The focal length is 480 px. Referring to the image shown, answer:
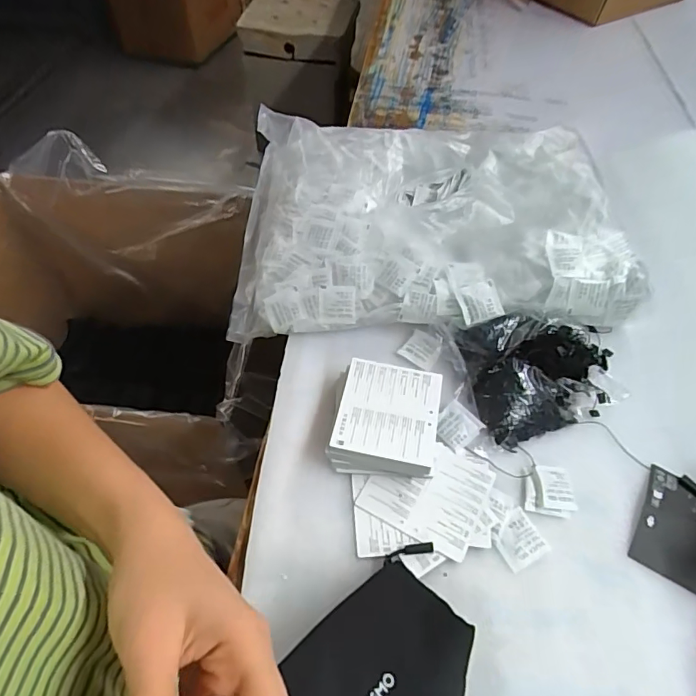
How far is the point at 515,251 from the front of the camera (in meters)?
0.54

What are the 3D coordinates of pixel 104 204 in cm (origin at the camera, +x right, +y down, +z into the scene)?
(-46.9, -27.6, 92.8)

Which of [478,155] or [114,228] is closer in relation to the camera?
[478,155]

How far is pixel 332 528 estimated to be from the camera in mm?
415

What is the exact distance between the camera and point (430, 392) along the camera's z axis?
467mm

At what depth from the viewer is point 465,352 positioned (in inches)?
19.73

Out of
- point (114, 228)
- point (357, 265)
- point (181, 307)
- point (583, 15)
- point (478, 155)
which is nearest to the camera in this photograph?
point (357, 265)

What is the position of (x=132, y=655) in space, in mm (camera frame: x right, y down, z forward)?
(-85, 122, 191)

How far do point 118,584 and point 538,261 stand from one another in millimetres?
491

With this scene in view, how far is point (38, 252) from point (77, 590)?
105.7 cm

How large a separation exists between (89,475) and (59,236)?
940mm

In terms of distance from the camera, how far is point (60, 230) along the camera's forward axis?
1.01 metres

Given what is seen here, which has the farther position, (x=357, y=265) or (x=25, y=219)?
(x=25, y=219)

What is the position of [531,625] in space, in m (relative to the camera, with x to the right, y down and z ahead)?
(0.144, 0.217, 0.378)

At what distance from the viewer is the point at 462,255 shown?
1.773ft

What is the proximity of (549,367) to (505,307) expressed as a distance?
3.16 inches

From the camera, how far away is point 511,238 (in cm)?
55.2

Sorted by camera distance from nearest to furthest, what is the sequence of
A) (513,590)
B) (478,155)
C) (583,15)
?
(513,590), (478,155), (583,15)

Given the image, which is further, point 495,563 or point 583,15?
point 583,15

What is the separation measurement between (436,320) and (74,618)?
0.41 meters

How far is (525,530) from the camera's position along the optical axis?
1.364 ft

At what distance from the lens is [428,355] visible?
53.1cm

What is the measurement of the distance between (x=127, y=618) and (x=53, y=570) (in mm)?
47
